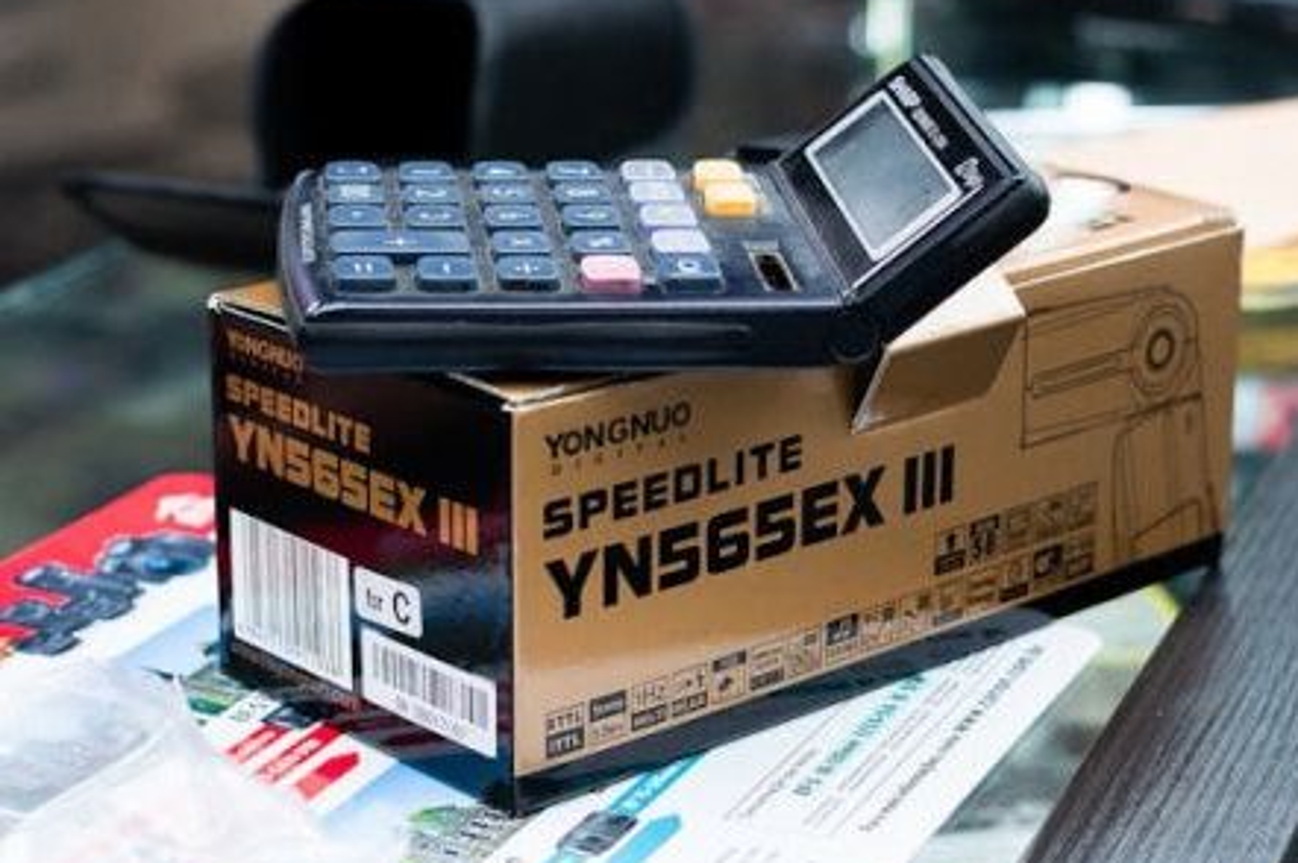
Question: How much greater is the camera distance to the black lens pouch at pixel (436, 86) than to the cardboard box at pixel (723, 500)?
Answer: 14.2 inches.

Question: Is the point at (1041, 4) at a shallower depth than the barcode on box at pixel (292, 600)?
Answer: No.

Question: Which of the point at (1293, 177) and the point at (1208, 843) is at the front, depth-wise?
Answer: The point at (1208, 843).

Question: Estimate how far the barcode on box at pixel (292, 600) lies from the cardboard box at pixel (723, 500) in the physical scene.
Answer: 3.6 inches.

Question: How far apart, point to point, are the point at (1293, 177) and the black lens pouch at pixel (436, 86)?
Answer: 9.6 inches.

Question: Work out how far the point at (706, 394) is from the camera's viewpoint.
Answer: 32.8 inches.

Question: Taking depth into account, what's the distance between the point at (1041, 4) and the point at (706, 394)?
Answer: 26.8 inches.

